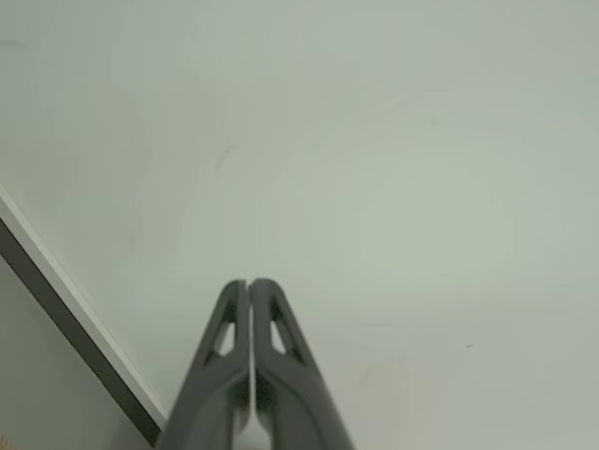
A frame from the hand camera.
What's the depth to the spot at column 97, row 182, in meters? Approx. 0.584 m
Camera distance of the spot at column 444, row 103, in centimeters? Approx. 55.1 cm
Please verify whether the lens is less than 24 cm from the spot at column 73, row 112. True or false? False
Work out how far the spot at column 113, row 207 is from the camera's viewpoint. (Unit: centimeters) Approx. 60.1 cm
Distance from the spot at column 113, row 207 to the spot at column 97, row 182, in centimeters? Approx. 3.9 cm
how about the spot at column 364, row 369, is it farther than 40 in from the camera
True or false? False
